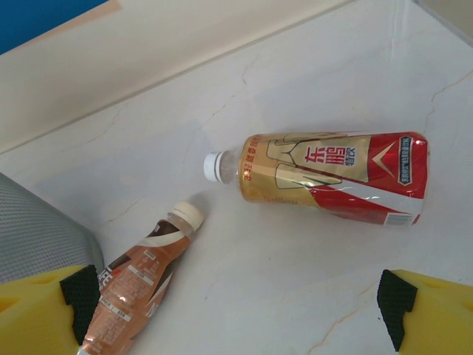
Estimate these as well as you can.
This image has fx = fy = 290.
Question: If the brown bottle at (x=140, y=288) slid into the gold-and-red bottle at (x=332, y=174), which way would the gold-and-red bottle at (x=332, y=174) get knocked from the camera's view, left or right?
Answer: Right.

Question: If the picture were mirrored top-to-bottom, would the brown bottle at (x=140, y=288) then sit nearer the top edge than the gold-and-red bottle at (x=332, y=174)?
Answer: Yes.

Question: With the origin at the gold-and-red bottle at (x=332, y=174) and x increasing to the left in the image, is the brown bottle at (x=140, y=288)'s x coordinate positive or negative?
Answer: Positive.

